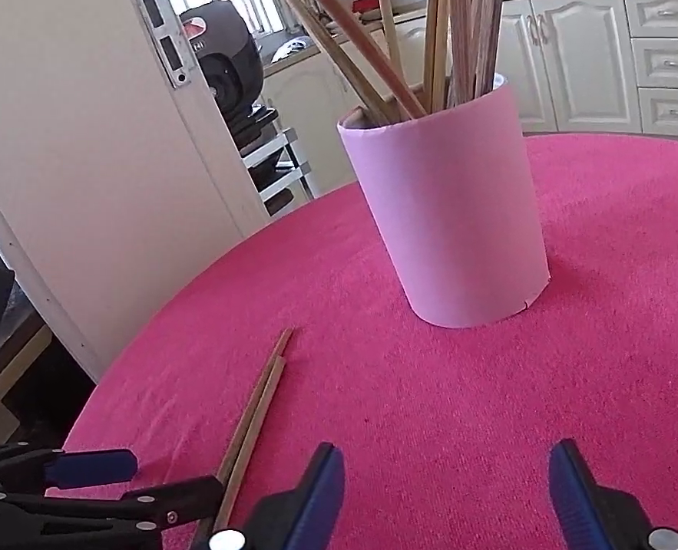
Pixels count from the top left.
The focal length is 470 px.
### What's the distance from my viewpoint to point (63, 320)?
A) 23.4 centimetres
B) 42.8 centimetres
B

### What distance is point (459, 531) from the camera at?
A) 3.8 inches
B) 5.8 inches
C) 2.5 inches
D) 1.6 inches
B

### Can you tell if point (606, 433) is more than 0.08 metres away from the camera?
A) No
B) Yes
B

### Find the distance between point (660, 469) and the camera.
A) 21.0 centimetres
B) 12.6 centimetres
B

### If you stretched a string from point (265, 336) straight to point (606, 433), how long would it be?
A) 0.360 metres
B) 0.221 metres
B

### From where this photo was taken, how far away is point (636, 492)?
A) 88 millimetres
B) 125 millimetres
B

